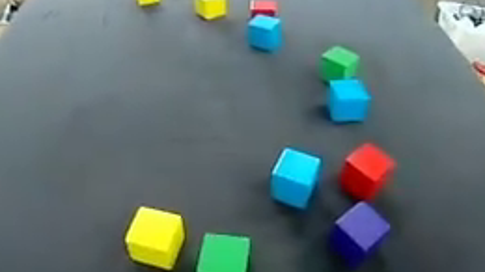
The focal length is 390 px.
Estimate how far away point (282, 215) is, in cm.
30.0
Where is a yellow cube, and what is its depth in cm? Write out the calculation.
Pixel: (153, 237)
Edges: (148, 263), (162, 211)
Size in the image = sqrt((162 - 148)^2 + (263 - 211)^2) = 54 px
Actual size: about 3.8 cm
Distance from the camera = focal length * actual size / size in the image = 390 * 3.8 / 54 = 27.4 cm
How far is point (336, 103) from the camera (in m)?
0.347
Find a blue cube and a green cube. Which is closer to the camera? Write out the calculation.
Blue cube: at (295, 172), depth: about 28.8 cm
Green cube: at (224, 252), depth: about 25.0 cm
Comparison: 25.0 < 28.8
Closer: green cube
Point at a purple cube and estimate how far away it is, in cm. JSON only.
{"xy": [357, 233], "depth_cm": 25.0}
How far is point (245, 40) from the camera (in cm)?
47.0
